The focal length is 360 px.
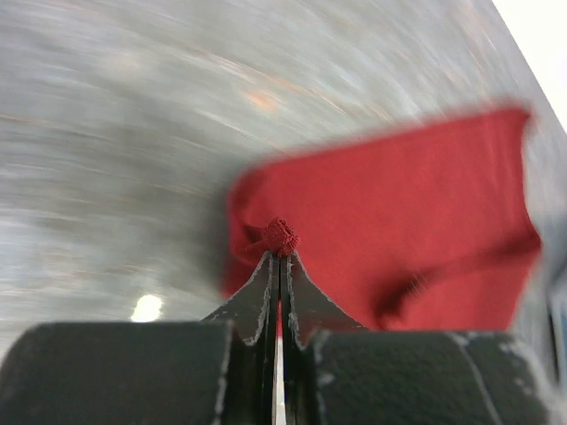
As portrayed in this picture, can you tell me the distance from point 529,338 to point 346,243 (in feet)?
1.26

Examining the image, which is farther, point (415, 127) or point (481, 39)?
point (481, 39)

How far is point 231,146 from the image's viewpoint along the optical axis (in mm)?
209

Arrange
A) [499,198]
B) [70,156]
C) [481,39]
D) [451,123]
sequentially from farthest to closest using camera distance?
[499,198], [481,39], [451,123], [70,156]

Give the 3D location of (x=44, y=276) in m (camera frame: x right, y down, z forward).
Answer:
(-0.105, 0.028, 0.159)

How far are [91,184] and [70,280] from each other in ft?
0.15

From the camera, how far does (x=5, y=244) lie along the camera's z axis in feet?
0.49

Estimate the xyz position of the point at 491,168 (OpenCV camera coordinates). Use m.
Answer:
(0.227, -0.049, 0.393)

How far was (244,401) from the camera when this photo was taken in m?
0.05

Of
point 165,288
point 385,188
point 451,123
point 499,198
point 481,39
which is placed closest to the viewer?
point 165,288

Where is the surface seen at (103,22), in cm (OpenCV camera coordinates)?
(-8.4, -8.9, 16.8)

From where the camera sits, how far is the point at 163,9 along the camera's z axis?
0.603 feet

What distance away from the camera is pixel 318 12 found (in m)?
0.24

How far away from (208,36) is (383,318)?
0.23 meters

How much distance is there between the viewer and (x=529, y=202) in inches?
18.13

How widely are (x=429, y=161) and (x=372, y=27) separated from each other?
0.12 metres

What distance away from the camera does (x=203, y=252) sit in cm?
20.2

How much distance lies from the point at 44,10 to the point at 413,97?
26.3 centimetres

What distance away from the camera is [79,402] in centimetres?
3.0

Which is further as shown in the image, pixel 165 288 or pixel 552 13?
pixel 552 13

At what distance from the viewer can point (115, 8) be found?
6.73 inches

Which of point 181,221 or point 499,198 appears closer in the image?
point 181,221

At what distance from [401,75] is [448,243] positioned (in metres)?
0.16
